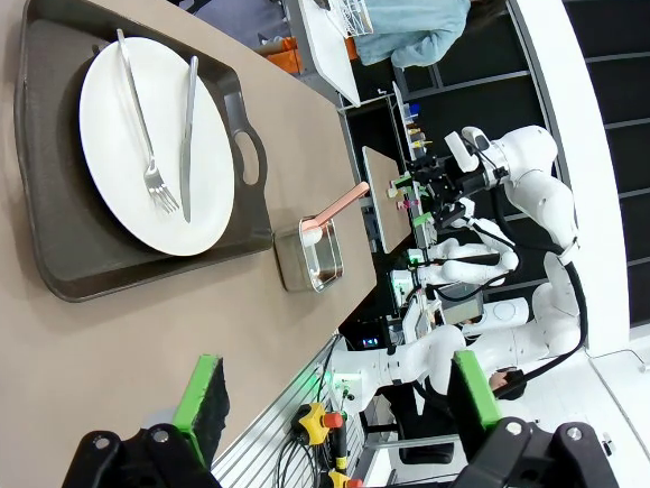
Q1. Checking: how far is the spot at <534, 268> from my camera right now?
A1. 459.1 centimeters

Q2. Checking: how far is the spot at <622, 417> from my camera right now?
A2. 270.0 centimeters

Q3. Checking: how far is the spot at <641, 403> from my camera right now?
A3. 274.3 centimeters

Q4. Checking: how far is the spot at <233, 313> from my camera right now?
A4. 51.7 centimeters

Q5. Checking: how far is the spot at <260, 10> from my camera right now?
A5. 288.4 centimeters

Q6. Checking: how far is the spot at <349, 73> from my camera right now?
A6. 163.3 centimeters

